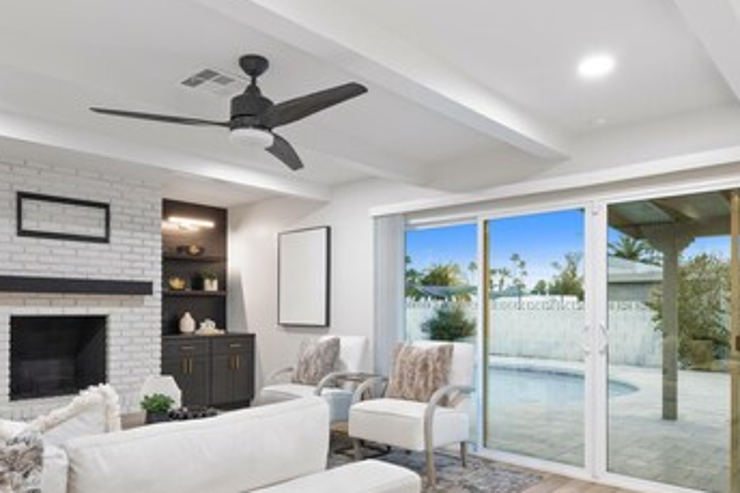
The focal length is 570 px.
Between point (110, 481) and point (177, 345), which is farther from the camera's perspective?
point (177, 345)

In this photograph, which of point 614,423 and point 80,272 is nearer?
point 614,423

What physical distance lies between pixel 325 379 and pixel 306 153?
1.95 m

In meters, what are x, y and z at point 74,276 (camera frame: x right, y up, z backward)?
(-2.69, -0.28, -4.97)

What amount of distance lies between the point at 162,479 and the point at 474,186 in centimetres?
382

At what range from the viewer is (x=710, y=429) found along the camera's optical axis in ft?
12.3

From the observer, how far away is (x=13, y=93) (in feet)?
11.5

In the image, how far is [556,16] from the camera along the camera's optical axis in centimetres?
267

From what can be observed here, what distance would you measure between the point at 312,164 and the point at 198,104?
179cm

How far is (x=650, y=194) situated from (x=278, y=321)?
3901 mm

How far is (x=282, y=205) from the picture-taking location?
6.47 meters

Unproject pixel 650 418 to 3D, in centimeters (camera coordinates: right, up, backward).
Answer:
(193, -121, -396)

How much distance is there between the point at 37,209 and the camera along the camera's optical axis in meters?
4.79

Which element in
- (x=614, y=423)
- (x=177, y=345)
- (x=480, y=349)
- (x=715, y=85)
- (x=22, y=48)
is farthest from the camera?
(x=177, y=345)

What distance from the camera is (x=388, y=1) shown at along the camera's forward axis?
2.53 meters

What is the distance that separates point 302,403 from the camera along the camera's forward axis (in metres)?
1.97

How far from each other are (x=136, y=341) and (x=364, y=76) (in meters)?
3.78

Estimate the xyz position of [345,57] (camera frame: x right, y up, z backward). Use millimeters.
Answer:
(-121, 811, -2599)

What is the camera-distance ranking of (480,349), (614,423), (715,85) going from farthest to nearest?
(480,349)
(614,423)
(715,85)

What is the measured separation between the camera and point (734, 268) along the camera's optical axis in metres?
3.69

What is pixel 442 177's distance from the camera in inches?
199

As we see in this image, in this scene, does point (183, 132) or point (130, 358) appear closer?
point (183, 132)

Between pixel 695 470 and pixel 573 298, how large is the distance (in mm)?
1389
